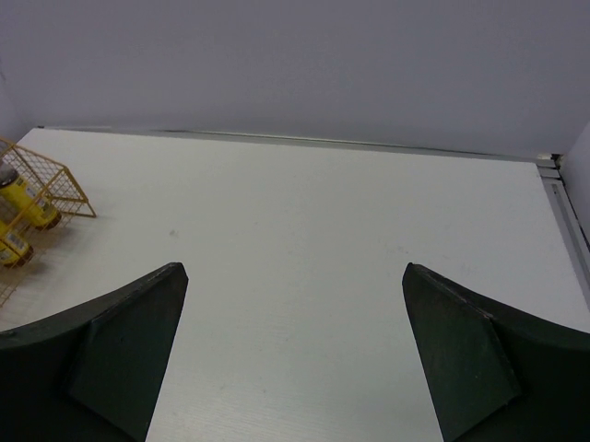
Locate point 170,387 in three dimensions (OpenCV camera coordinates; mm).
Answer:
(-149, 205, 441)

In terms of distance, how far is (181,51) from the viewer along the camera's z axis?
26.47 inches

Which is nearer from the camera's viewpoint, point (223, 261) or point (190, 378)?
point (190, 378)

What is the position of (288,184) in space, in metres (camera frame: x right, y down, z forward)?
(-0.007, -0.064, 0.665)

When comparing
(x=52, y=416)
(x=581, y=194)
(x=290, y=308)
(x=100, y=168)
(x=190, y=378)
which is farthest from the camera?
(x=100, y=168)

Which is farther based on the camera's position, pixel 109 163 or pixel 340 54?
pixel 109 163

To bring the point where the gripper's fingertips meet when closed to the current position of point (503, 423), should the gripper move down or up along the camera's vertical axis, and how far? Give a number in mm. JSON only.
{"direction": "down", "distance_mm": 23}

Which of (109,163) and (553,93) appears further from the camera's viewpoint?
(109,163)

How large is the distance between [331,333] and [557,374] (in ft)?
1.41

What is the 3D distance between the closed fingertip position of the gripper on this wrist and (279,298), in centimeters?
37.3

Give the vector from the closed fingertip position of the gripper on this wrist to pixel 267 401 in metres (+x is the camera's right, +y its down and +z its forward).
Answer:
(-0.028, 0.193, 0.273)

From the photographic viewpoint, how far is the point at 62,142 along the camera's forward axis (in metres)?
0.81

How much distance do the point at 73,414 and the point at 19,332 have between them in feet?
0.07

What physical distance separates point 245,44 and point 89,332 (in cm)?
65.1

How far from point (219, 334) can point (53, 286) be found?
28.3 centimetres

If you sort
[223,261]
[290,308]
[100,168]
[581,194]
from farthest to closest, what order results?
[100,168] → [581,194] → [223,261] → [290,308]

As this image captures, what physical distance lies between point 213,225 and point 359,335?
0.977ft

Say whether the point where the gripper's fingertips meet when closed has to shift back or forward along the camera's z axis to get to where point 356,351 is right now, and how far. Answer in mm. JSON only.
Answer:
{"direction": "forward", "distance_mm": 305}

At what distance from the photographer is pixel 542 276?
19.83 inches

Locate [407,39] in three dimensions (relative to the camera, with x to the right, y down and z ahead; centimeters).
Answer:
(18.6, -29.0, 57.7)

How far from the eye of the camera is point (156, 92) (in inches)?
29.78

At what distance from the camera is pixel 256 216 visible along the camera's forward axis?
0.62m

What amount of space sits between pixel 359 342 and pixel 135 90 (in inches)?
26.32

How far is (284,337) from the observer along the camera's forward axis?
473mm

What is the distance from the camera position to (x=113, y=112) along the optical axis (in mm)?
820

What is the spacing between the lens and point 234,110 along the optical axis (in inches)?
29.66

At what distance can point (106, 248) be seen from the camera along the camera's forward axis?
0.60m
